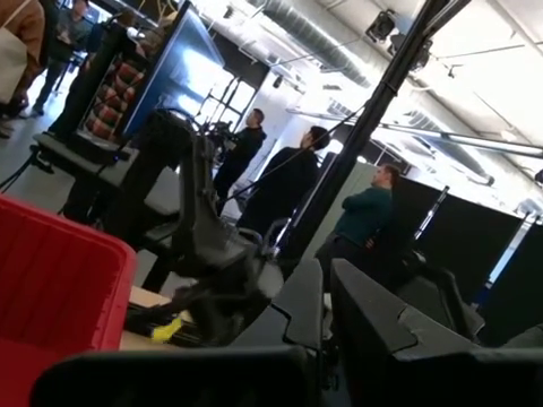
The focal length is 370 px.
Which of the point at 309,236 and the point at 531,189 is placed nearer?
the point at 309,236

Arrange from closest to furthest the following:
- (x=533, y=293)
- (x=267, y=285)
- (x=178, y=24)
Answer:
(x=267, y=285)
(x=178, y=24)
(x=533, y=293)

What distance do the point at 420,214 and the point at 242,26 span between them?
343.3 cm

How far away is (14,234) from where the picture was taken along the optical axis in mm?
519

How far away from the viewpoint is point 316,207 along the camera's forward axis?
0.77 m

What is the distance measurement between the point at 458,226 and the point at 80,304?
3.10 m

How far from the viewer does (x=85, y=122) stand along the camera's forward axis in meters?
1.19

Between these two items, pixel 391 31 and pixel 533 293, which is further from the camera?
pixel 391 31

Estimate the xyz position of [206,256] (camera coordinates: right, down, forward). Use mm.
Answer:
(-85, 70, 490)

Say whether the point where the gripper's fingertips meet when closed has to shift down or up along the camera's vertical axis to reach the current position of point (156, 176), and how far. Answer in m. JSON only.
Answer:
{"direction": "up", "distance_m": 0.068}

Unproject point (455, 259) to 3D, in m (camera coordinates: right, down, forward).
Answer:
(1.497, 0.456, 2.888)

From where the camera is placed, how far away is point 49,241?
0.53 meters

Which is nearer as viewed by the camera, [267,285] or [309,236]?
[267,285]

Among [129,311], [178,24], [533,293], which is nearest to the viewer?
[129,311]

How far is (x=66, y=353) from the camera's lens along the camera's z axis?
0.57 meters

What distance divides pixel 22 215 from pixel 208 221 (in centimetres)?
25.1

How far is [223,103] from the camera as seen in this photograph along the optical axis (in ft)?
16.31

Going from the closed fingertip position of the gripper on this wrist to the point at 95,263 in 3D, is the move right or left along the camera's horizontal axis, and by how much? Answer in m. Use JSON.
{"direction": "left", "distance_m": 0.278}

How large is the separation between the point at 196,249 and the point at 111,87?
0.90 m

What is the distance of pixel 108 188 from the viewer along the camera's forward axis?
3.775 ft

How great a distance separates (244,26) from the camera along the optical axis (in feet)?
16.25

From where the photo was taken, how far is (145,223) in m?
1.12

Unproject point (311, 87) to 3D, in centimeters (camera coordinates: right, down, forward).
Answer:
(57.4, -164.0, 518.0)

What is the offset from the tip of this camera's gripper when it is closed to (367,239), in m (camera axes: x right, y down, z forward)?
(0.859, 0.306, 3.196)

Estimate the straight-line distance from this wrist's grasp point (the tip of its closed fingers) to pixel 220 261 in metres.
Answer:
0.40

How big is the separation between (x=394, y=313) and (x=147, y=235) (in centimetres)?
108.7

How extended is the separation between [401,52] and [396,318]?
2.697 ft
